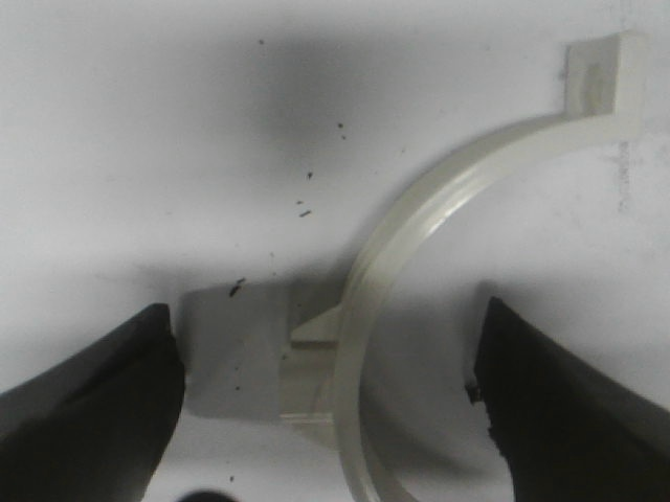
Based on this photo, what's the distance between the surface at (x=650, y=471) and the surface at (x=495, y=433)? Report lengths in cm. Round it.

about 5 cm

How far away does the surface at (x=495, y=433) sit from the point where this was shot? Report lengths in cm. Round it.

about 12 cm

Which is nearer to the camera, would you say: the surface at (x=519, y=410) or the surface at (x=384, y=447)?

the surface at (x=519, y=410)

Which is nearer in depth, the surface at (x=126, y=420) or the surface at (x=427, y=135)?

the surface at (x=126, y=420)

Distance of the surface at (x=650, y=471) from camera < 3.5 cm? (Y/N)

N

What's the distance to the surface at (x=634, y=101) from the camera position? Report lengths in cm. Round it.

about 11 cm

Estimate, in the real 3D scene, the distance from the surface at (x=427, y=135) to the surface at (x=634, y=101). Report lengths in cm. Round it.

about 4 cm

